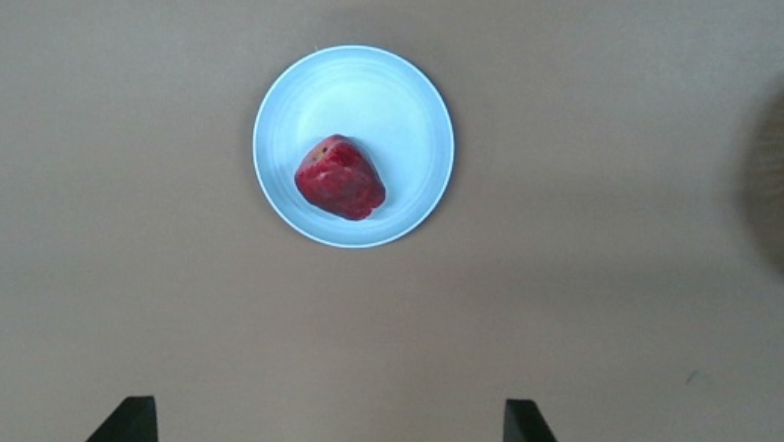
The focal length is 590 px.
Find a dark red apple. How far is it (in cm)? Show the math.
Pixel: (337, 178)
Endpoints: (312, 151), (369, 214)
Apparent size = √((369 - 312)² + (214 - 151)²) = 85 px
True size ≈ 8.1 cm
Depth = focal length × true size / apparent size = 590 × 8.1 / 85 = 56.2 cm
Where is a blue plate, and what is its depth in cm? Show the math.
Pixel: (357, 91)
Endpoints: (254, 146), (454, 146)
Apparent size = 454 - 254 = 200 px
True size ≈ 19.9 cm
Depth = focal length × true size / apparent size = 590 × 19.9 / 200 = 58.7 cm
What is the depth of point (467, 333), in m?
0.629
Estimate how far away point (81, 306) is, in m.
0.654
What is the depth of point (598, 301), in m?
0.614
